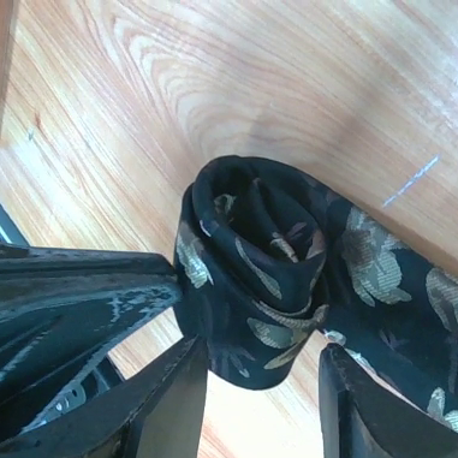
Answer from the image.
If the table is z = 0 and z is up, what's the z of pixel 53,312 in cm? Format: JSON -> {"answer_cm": 8.1}
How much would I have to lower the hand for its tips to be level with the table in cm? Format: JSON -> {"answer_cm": 4.2}
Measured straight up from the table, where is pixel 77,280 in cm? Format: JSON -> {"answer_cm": 7.3}
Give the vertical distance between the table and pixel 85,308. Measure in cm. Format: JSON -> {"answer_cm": 7.4}
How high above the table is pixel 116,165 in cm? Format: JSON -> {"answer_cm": 0.0}
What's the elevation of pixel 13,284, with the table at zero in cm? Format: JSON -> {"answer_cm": 8.8}
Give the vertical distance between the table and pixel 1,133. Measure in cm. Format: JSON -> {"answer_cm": 0.0}
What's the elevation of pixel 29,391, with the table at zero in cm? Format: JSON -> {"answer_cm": 8.7}
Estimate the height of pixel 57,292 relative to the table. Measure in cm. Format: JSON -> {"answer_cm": 8.0}
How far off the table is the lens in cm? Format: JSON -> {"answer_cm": 13.8}
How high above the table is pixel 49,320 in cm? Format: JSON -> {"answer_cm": 8.2}
